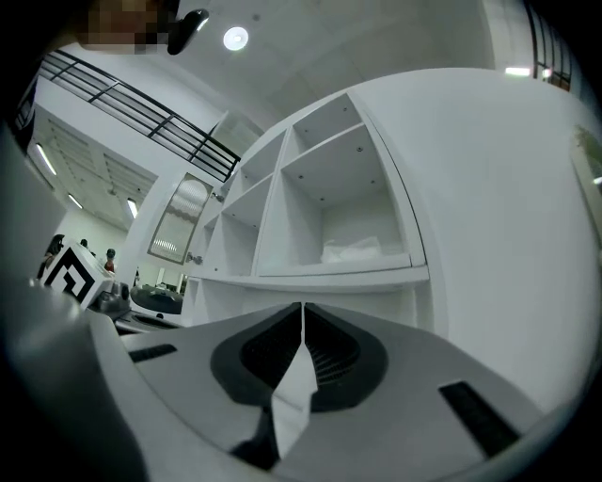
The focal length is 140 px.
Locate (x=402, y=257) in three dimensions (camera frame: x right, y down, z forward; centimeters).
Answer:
(11.2, 2.1, 14.0)

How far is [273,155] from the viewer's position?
26.89 inches

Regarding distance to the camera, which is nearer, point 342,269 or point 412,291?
point 342,269

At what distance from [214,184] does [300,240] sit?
2.964ft

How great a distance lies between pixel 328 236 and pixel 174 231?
33.86 inches

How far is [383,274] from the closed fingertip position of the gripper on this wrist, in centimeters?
10.8

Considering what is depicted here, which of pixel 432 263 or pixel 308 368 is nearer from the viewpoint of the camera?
pixel 432 263

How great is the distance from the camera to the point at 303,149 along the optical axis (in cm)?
54.3

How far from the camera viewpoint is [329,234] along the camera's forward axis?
1.678 ft

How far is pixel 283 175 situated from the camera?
1.330 feet

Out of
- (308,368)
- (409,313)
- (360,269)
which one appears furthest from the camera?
(308,368)

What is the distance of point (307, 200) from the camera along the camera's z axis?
48.5 cm

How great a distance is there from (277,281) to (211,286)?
0.490 meters

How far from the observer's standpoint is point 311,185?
0.453 metres

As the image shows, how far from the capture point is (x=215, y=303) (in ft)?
1.794

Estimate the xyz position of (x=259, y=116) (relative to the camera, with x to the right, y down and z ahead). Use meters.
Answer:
(-0.948, -2.683, 2.480)

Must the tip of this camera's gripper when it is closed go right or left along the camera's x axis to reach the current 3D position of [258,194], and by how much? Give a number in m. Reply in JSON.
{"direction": "left", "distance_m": 0.163}

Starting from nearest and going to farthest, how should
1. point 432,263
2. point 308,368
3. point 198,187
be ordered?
1. point 432,263
2. point 308,368
3. point 198,187

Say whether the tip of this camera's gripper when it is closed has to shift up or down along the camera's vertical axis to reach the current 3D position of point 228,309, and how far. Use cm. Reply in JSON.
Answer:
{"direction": "down", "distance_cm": 28.0}

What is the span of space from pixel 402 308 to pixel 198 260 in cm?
100.3

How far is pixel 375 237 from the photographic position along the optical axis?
0.407m

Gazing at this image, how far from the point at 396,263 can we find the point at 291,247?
10.66 inches

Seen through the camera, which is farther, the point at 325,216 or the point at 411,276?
the point at 325,216

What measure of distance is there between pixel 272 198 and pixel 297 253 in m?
0.166

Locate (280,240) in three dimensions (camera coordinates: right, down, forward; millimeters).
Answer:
(-53, 5, 348)

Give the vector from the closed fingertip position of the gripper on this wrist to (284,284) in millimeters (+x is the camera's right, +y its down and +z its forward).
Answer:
(-23, 25, 125)

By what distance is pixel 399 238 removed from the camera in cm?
36.1
